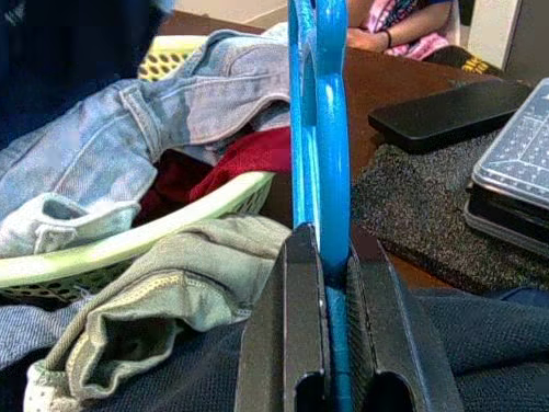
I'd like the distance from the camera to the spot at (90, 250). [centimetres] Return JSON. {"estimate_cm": 18.2}
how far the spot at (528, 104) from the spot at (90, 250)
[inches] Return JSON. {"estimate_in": 11.7}
